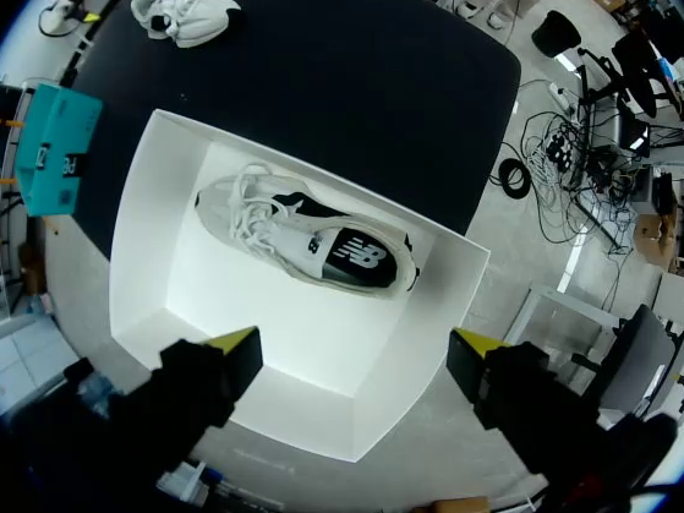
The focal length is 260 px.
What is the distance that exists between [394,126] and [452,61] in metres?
0.163

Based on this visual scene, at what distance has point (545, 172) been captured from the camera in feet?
3.250

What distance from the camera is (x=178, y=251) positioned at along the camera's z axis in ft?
1.180

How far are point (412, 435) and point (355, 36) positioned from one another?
184.0 cm

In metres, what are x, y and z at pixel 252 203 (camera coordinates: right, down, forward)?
(-0.097, -0.056, 0.265)

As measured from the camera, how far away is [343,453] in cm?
27.4

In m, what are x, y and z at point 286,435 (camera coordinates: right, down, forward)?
(-0.073, 0.232, 0.271)

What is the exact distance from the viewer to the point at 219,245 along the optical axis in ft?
1.165

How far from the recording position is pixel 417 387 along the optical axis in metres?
0.242

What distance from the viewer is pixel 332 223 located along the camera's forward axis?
0.247 m

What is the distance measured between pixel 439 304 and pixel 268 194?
9.13 inches

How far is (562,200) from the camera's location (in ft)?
3.326

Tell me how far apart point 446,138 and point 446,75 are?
0.365 ft

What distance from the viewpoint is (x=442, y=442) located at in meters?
1.321

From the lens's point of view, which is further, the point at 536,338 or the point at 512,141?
the point at 536,338

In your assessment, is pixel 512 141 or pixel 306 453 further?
pixel 306 453

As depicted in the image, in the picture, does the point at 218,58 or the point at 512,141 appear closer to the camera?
the point at 218,58
